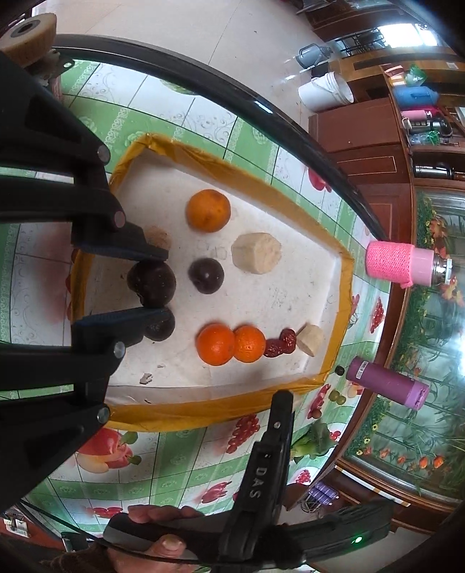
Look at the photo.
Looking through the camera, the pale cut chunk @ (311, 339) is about 24.3 cm away.
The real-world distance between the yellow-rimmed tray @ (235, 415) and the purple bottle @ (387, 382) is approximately 40.3 cm.
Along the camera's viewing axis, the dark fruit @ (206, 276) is 16.1 cm out.
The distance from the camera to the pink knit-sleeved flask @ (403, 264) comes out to 28.6 cm.
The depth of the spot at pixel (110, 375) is 6.8 cm.
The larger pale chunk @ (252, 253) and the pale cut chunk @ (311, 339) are 14.7 cm apart.
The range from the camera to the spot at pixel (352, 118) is 93.7 cm.
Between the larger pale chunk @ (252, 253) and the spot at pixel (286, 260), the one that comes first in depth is the larger pale chunk @ (252, 253).
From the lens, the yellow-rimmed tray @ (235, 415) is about 16.9 cm away.
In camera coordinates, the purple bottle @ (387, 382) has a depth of 33.5 cm.
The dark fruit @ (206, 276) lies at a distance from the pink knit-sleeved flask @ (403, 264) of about 36.0 cm.
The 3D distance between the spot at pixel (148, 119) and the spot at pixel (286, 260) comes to 19.2 cm.
